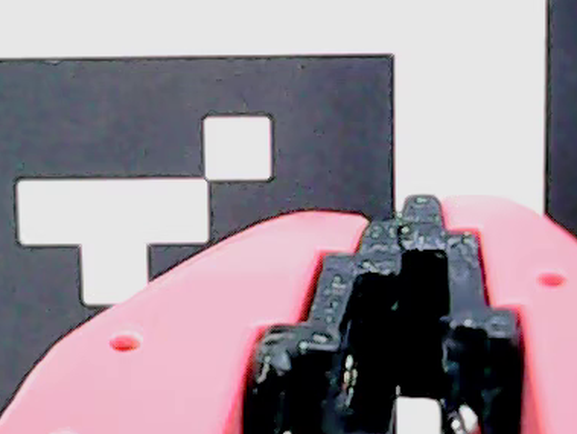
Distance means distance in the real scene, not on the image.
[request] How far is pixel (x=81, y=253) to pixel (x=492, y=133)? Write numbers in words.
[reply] fifty-six millimetres
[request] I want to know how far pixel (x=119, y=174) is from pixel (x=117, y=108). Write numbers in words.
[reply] eight millimetres
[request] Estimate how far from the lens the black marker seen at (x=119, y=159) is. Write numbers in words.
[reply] one hundred thirty-two millimetres
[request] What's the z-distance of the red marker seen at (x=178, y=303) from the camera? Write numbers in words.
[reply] not in the image
